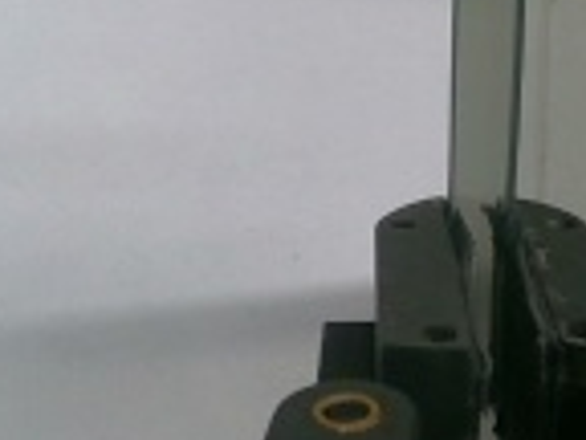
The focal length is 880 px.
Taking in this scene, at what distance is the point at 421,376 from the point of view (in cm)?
7.7

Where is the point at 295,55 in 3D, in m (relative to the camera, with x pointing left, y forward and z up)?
(-0.001, 0.227, 0.042)

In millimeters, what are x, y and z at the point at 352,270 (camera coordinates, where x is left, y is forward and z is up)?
(-13, 186, -11)

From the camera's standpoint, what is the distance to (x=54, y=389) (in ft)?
0.493

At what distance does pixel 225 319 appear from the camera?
169 millimetres

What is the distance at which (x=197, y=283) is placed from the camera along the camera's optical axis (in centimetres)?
17.3

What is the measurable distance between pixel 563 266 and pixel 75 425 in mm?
92

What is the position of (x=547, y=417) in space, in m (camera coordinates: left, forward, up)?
(-0.023, 0.076, -0.017)

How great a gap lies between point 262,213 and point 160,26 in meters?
0.059

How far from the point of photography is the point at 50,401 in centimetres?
14.9

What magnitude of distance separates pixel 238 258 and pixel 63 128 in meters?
0.046

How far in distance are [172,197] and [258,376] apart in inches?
1.72

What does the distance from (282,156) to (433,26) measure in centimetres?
8.0

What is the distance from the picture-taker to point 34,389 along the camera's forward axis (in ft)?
0.490

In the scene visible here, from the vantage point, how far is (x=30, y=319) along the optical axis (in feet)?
0.517

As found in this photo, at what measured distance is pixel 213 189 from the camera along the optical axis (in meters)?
0.190

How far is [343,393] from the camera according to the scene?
0.075 meters
